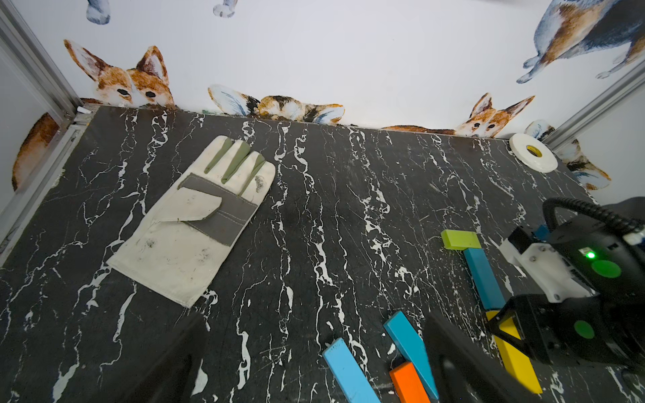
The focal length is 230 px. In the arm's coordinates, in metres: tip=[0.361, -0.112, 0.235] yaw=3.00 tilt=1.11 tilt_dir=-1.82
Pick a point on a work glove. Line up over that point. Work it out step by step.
Work glove: pixel (195, 222)
Spot straight below the gripper: (277, 354)
Offset right in the image ~ -0.135 m
Offset up in the image ~ 0.151 m
Image right, in the arm's axes = (cos(yaw), sin(yaw)) = (cos(3.00), sin(3.00)) = (-0.990, 0.141)
Image up, in the arm's axes = (-sin(yaw), cos(yaw)) = (-0.141, -0.990)
Move = offset right * image right + offset up * image up = -0.135 * (-0.990, 0.141) + 0.151 * (-0.141, -0.990) = (0.112, -0.169) m
New position = tip + move = (0.361, -0.112) + (0.112, -0.169) = (0.473, -0.281) m
Length of the move = sqrt(0.112**2 + (-0.169)**2) = 0.203 m
Already lined up (within 0.02 m)? 0.203 >= 0.02, so no
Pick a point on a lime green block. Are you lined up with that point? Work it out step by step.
Lime green block: pixel (460, 239)
Spot straight below the gripper: (277, 354)
Offset right in the image ~ 0.301 m
Offset up in the image ~ 0.157 m
Image right, in the arm's axes = (cos(yaw), sin(yaw)) = (cos(3.00), sin(3.00)) = (-0.990, 0.141)
Image up, in the arm's axes = (-sin(yaw), cos(yaw)) = (-0.141, -0.990)
Move = offset right * image right + offset up * image up = 0.301 * (-0.990, 0.141) + 0.157 * (-0.141, -0.990) = (-0.320, -0.113) m
New position = tip + move = (0.361, -0.112) + (-0.320, -0.113) = (0.041, -0.225) m
Length of the move = sqrt((-0.320)**2 + (-0.113)**2) = 0.339 m
Lined up (within 0.02 m)? 0.339 >= 0.02, so no
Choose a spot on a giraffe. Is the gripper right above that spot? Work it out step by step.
Giraffe: pixel (485, 279)
Spot straight below the gripper: (277, 354)
Offset right in the image ~ 0.321 m
Offset up in the image ~ 0.094 m
Image right, in the arm's axes = (cos(yaw), sin(yaw)) = (cos(3.00), sin(3.00)) = (-0.990, 0.141)
Image up, in the arm's axes = (-sin(yaw), cos(yaw)) = (-0.141, -0.990)
Move = offset right * image right + offset up * image up = 0.321 * (-0.990, 0.141) + 0.094 * (-0.141, -0.990) = (-0.331, -0.048) m
New position = tip + move = (0.361, -0.112) + (-0.331, -0.048) = (0.030, -0.160) m
Length of the move = sqrt((-0.331)**2 + (-0.048)**2) = 0.334 m
Lined up (within 0.02 m)? 0.334 >= 0.02, so no
